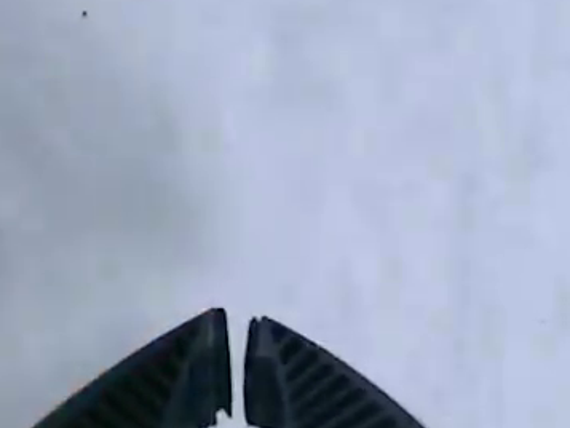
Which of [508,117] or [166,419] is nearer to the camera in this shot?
[166,419]

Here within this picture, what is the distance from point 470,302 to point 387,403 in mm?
54

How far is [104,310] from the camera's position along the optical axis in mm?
150

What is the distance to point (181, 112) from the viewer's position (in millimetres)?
140

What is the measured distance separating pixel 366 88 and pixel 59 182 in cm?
6.3

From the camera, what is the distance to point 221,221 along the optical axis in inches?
5.74

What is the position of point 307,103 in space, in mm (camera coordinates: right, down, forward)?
(4, -21, 140)

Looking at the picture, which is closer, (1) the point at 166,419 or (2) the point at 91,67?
(1) the point at 166,419

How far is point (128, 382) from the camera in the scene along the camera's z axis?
107 millimetres

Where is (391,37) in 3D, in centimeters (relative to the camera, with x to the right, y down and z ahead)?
(2.0, -3.3, 13.7)

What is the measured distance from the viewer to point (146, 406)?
4.05 inches

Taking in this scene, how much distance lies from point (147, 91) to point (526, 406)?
0.341ft

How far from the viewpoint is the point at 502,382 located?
15.6 centimetres

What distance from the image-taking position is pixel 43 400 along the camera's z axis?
0.511 feet

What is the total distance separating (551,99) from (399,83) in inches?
1.15

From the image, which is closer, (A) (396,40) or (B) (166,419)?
(B) (166,419)

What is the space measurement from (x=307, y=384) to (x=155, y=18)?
0.240 ft

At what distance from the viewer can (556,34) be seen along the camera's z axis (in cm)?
13.7

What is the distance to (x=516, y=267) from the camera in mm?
149

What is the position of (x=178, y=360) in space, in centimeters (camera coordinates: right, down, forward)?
(-1.7, 2.3, 11.5)

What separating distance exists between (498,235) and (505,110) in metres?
0.025
